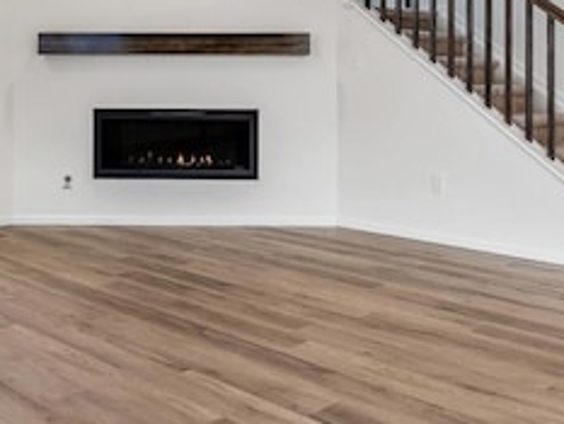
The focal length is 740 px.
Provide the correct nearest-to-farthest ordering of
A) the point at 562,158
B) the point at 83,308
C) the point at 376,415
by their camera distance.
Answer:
the point at 376,415 → the point at 83,308 → the point at 562,158

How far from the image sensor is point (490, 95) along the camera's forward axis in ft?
15.7

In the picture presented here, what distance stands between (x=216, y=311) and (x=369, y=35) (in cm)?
254

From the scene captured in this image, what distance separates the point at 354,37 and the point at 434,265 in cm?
176

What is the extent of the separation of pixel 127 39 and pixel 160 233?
1376 millimetres

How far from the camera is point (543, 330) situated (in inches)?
135

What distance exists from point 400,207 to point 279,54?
4.41 ft

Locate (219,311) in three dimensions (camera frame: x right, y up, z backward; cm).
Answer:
(-31, -44, -356)

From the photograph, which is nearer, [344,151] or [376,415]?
[376,415]

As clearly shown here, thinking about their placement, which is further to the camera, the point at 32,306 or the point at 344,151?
the point at 344,151

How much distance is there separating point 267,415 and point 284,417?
0.06 m

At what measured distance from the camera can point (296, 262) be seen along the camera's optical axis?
448 centimetres

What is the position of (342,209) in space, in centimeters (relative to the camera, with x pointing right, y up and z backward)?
(42, 4, -553)

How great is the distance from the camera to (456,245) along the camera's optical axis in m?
4.97

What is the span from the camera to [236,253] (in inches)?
184

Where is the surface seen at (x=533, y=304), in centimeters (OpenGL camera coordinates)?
(118, -41, -381)

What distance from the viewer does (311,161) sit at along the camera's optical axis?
5.48 m

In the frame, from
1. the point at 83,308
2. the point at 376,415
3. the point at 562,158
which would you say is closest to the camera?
the point at 376,415

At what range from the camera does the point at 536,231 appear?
4.69 meters

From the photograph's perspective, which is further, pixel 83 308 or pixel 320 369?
pixel 83 308

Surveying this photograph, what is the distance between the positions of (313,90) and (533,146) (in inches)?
61.2

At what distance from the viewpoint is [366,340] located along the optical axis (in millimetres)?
3239

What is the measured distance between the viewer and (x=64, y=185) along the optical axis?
535cm
